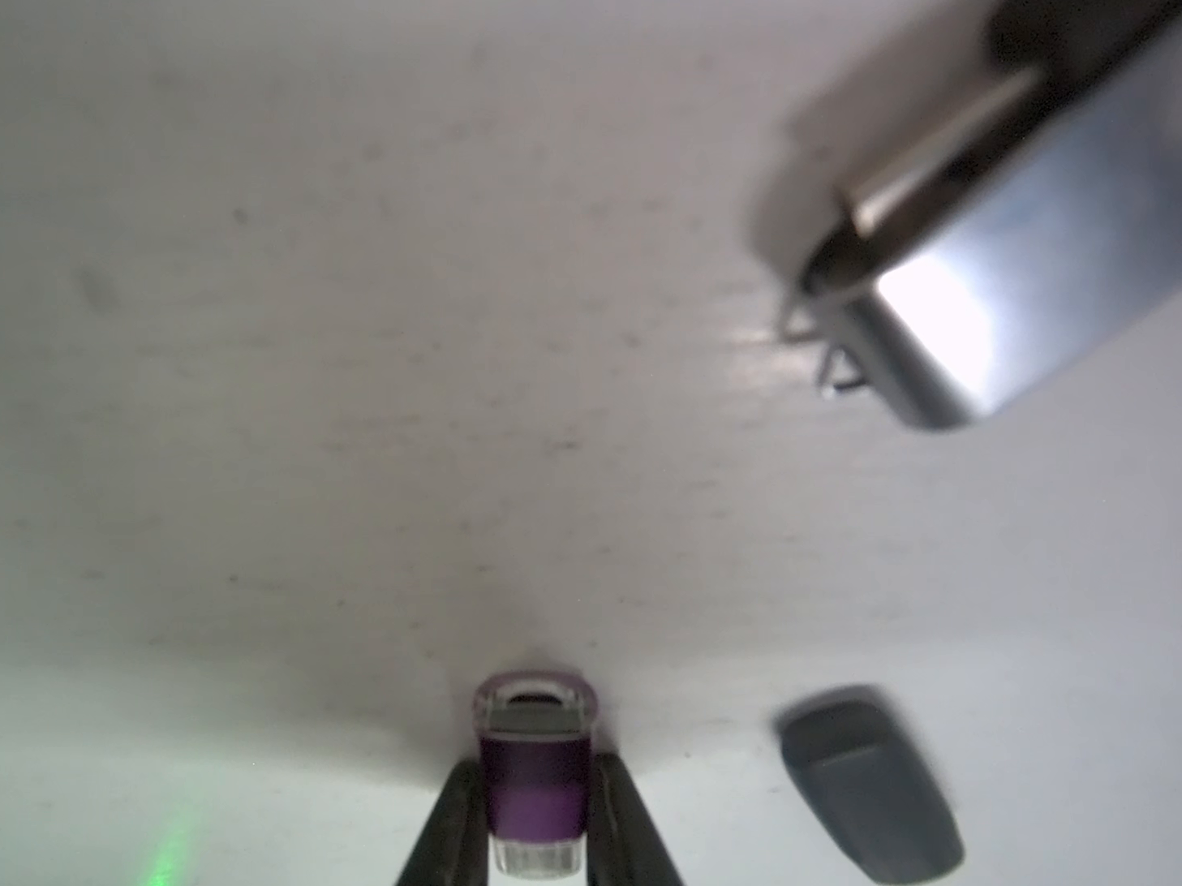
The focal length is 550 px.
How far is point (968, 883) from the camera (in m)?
0.125
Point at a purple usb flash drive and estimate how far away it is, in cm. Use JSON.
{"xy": [535, 793], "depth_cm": 8.3}
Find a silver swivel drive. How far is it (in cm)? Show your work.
Pixel: (1037, 247)
Edges: (986, 50), (1159, 302)
Apparent size = √((1159 − 986)² + (302 − 50)²) = 306 px
Real size ≈ 2.0 cm
Depth = focal length × real size ÷ apparent size = 550 × 2.0 ÷ 306 = 3.6 cm
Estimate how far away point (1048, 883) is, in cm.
12.6
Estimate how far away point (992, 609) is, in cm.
7.0
